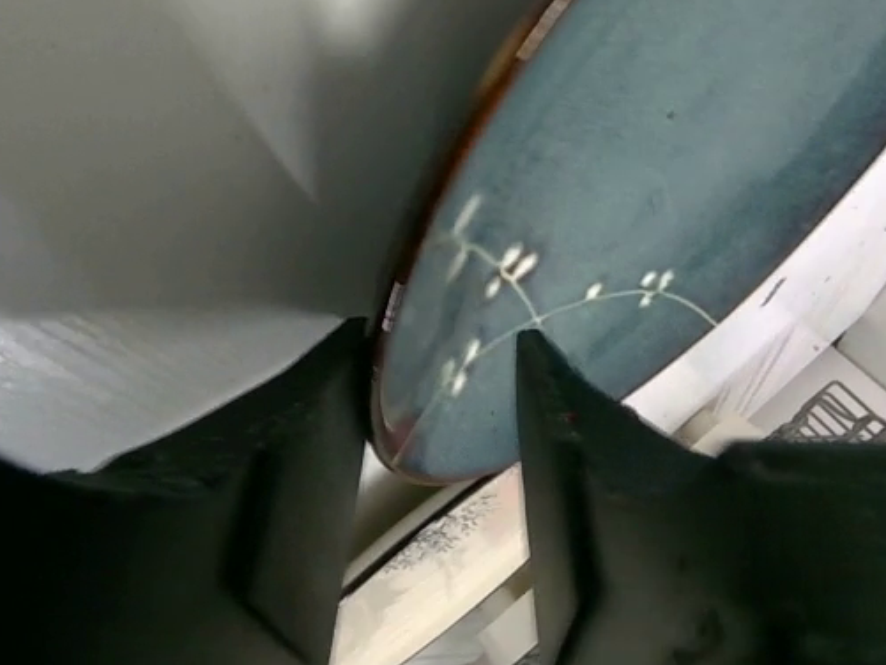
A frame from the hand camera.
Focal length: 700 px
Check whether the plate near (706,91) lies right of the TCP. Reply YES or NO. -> YES
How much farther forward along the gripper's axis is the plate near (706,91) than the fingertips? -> 2.1 inches
